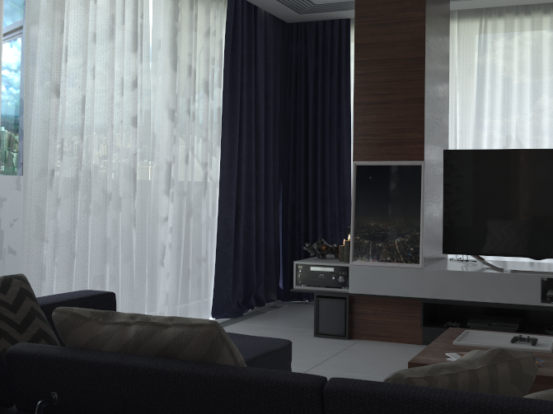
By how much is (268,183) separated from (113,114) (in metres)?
2.21

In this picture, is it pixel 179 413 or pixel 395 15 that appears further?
pixel 395 15

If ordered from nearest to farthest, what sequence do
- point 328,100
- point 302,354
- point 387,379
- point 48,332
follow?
point 387,379, point 48,332, point 302,354, point 328,100

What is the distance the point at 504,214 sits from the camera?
466cm

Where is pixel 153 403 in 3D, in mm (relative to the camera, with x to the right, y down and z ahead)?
(-271, 436, 1663)

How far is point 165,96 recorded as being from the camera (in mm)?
4977

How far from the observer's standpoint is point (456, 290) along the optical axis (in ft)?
15.1

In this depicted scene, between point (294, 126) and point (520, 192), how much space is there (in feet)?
8.43

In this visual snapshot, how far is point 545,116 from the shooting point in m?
5.85

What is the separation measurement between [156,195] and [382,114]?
1613 mm

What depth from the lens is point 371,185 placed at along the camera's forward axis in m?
4.87

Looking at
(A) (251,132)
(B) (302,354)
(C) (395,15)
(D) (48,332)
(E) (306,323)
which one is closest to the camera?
(D) (48,332)

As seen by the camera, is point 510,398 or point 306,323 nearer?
point 510,398

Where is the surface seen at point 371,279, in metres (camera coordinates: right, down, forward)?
(0.63, 0.48, 4.84)

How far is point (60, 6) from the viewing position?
13.0 feet

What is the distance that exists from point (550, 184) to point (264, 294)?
286 cm

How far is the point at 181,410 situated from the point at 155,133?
343 cm

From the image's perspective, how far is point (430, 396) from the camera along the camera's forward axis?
4.57 ft

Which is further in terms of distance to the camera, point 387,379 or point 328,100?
point 328,100

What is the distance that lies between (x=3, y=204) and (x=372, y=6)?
8.66ft

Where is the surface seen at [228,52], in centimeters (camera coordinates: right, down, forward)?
(-38, -122, 571)

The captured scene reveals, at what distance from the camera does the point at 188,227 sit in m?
5.30

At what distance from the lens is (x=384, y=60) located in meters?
4.83
